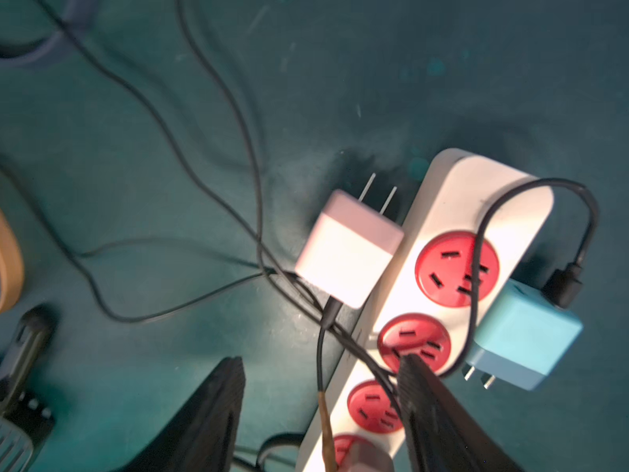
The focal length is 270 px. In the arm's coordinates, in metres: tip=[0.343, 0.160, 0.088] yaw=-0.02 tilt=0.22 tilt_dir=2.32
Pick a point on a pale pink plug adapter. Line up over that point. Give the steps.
Pale pink plug adapter: at (353, 241)
Where the gripper would land: (337, 297)
Error right in the image ≈ 0.007 m
Error up in the image ≈ 0.033 m
Image right, in the arm's axes = (cos(yaw), sin(yaw)) = (cos(-0.02), sin(-0.02)) = (1.000, -0.020)
Image up, in the arm's axes = (-sin(yaw), cos(yaw)) = (0.020, 1.000)
Move = error right × image right + error up × image up = 0.007 × (1.000, -0.020) + 0.033 × (0.020, 1.000) = (0.008, 0.033) m
Target = tip + move = (0.343, 0.160) + (0.008, 0.033) = (0.351, 0.193) m
Distance to move = √(0.008² + 0.033²) = 0.034 m
Already lined up (within 0.02 m)? 0.034 ≥ 0.02, so no
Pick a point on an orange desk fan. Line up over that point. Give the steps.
Orange desk fan: at (6, 255)
Where the gripper would land: (337, 297)
Error right in the image ≈ -0.251 m
Error up in the image ≈ -0.006 m (measured parallel to the ground, though from here the point appears above the landing spot)
Image right, in the arm's axes = (cos(yaw), sin(yaw)) = (cos(-0.02), sin(-0.02)) = (1.000, -0.020)
Image up, in the arm's axes = (-sin(yaw), cos(yaw)) = (0.020, 1.000)
Move = error right × image right + error up × image up = -0.251 × (1.000, -0.020) + (-0.006) × (0.020, 1.000) = (-0.251, -0.001) m
Target = tip + move = (0.343, 0.160) + (-0.251, -0.001) = (0.092, 0.159) m
Distance to move = √((-0.251)² + (-0.001)²) = 0.251 m
Already lined up (within 0.02 m)? 0.251 ≥ 0.02, so no
